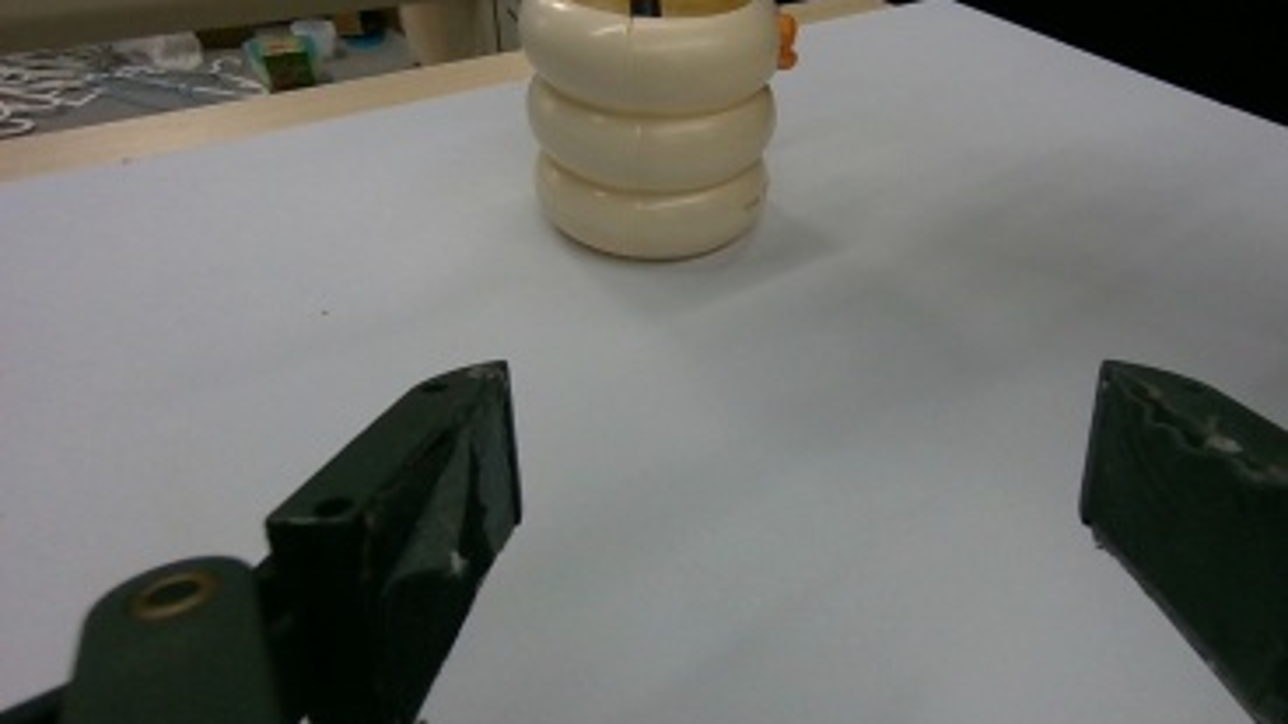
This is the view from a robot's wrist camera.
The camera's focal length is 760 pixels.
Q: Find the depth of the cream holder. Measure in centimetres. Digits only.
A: 27.6
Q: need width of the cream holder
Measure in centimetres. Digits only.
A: 9.5
